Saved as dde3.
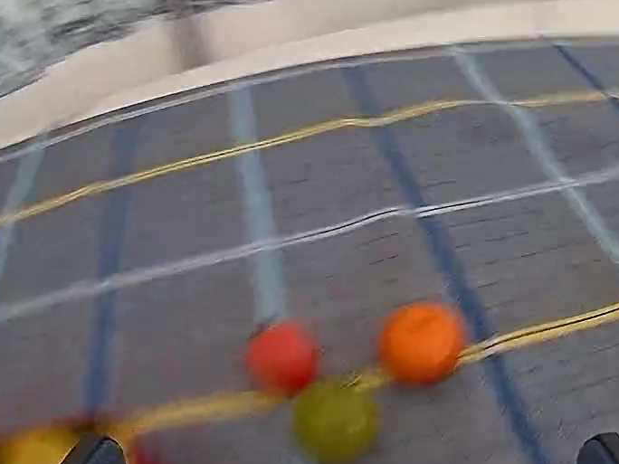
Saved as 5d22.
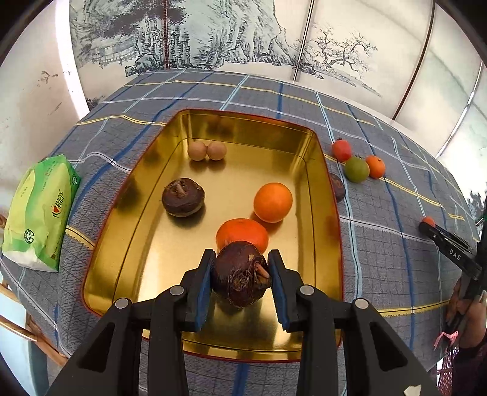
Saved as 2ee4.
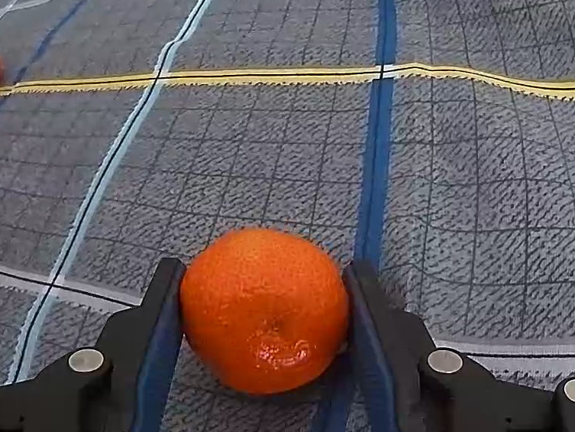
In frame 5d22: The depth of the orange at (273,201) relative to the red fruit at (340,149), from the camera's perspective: closer.
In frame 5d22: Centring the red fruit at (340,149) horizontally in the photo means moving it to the left.
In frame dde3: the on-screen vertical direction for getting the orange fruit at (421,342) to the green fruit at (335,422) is down
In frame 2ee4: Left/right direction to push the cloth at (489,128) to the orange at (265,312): left.
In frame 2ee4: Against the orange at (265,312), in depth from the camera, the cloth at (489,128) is farther.
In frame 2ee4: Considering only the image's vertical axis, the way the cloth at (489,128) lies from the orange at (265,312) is up.
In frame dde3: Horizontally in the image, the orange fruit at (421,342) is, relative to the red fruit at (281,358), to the right.
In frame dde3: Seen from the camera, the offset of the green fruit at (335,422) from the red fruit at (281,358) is 26 millimetres to the right, 22 millimetres down and 29 millimetres back.
